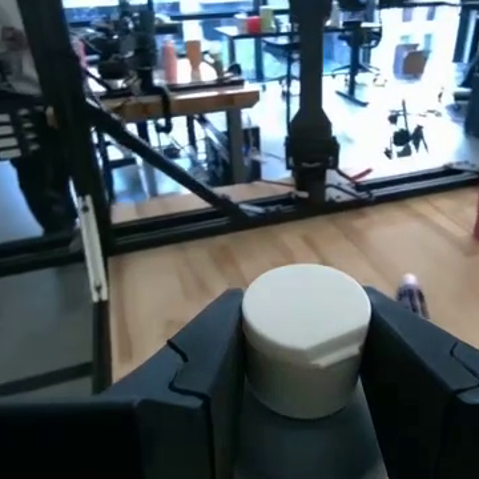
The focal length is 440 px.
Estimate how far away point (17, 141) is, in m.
1.552
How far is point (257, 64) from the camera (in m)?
4.332
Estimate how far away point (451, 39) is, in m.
4.573
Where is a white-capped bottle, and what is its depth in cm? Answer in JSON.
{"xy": [305, 337], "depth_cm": 8.4}
